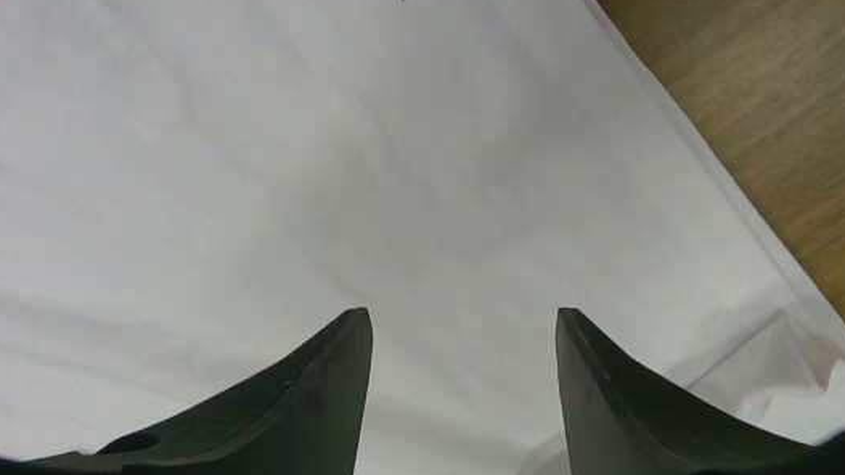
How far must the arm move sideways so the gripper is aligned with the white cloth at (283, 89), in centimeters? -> Something like 5.8 centimeters left.
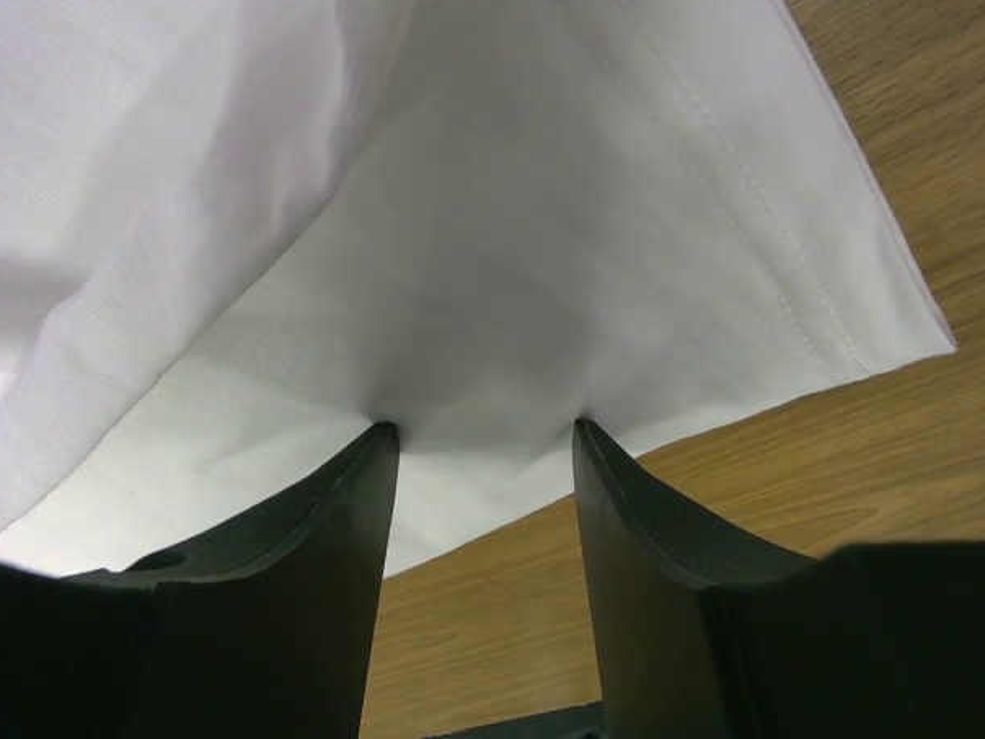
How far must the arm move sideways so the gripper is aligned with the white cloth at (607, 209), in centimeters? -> Something like 2.3 centimeters right.
